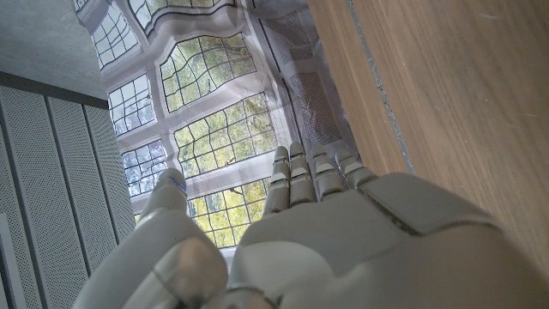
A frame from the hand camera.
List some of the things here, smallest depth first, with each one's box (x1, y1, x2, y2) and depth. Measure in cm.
1. gray perforated panel: [290, 73, 341, 147], 55.1 cm
2. gray perforated panel: [266, 12, 313, 64], 58.4 cm
3. gray perforated panel: [49, 98, 116, 271], 122.3 cm
4. gray perforated panel: [85, 106, 136, 241], 142.5 cm

